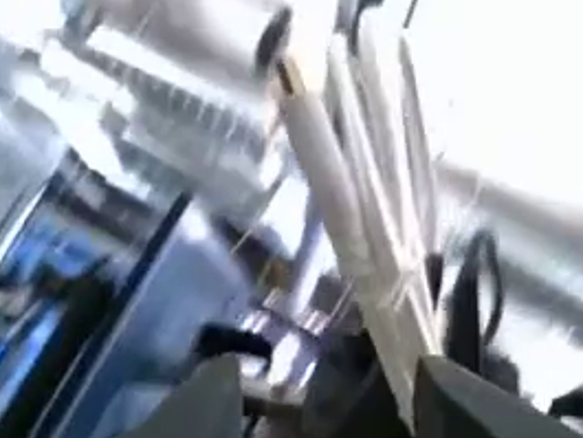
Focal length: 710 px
- larger camera distance the spot at pixel 144,108 or the spot at pixel 188,276: spot at pixel 144,108
- the spot at pixel 40,181 distance from viewpoint (feet): 16.2
- camera-nearest of the spot at pixel 23,212 and the spot at pixel 575,36: spot at pixel 575,36
- camera range gap the spot at pixel 7,241 over the spot at pixel 38,419 (feet): 12.9
- direct distance the spot at pixel 38,419–the spot at pixel 40,181 (feet): 14.3
